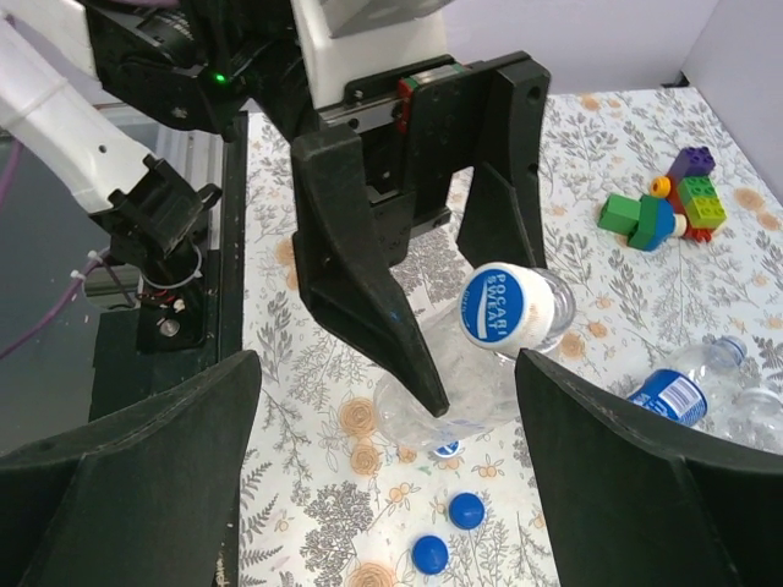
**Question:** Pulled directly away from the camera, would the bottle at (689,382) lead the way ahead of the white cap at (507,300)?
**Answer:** yes

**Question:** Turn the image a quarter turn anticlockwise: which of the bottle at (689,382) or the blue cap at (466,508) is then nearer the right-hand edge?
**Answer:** the blue cap

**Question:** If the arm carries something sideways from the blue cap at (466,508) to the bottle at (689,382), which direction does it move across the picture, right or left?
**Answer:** right

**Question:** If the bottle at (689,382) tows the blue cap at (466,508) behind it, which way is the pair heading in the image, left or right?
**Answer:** right

